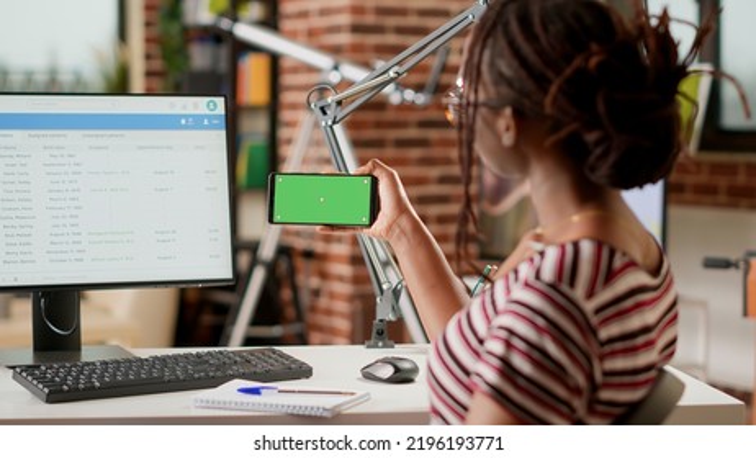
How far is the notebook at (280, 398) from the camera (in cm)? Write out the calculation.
Edge pixels: (201, 393), (358, 405)
Real size ≈ 20.2 cm
Size in pixels = √((358 - 201)² + (405 - 393)²) = 157 px
Focal length ≈ 2280 px
Distance = focal length × real size / size in pixels = 2280 × 20.2 / 157 = 293.4 cm
